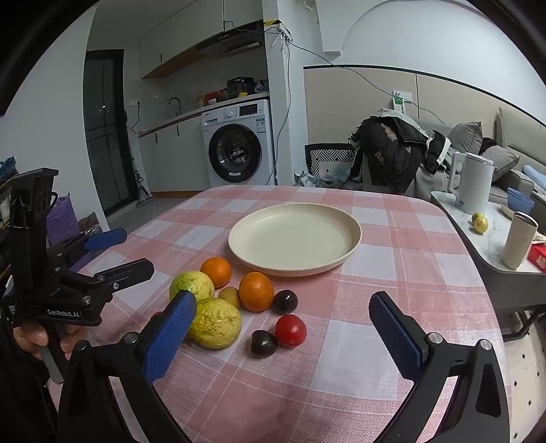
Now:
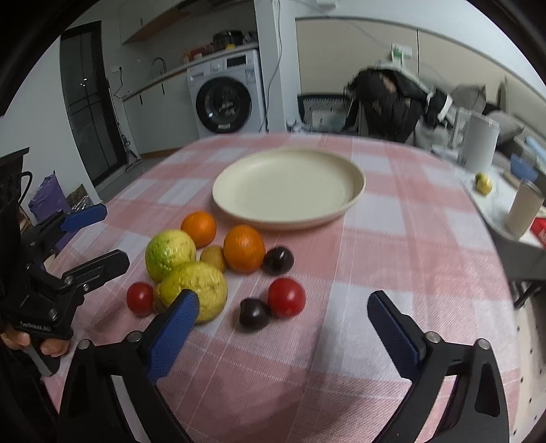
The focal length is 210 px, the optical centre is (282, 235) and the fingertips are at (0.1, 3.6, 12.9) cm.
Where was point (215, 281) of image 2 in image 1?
[232, 315]
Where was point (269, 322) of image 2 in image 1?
[275, 351]
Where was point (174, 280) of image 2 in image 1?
[198, 311]
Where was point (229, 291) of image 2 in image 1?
[242, 325]
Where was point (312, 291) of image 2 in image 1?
[312, 327]
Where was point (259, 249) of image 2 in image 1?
[268, 292]
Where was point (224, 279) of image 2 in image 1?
[239, 315]
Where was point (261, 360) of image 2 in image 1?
[267, 381]
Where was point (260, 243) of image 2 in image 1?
[269, 287]
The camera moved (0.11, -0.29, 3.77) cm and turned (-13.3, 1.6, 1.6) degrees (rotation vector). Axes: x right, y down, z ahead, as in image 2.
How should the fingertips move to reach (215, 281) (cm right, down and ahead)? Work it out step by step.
In image 1: (232, 315)
Lens distortion: too large to triangulate
Depth by eye ≈ 13.9 cm
Right of the camera ≈ -4.7 cm
Down from the camera ≈ 3.3 cm
From the fingertips = (right, down, depth) - fingertips = (-4.7, 3.3, 13.9) - (0.1, 3.6, 12.9) = (-4.8, -0.3, 1.0) cm
Between the fingers? maybe
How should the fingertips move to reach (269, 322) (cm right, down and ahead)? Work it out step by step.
In image 1: (275, 351)
Lens distortion: too large to triangulate
Depth by eye ≈ 14.5 cm
Right of the camera ≈ -1.0 cm
Down from the camera ≈ 6.5 cm
From the fingertips = (right, down, depth) - fingertips = (-1.0, 6.5, 14.5) - (0.1, 3.6, 12.9) = (-1.1, 2.9, 1.6) cm
Between the fingers? no
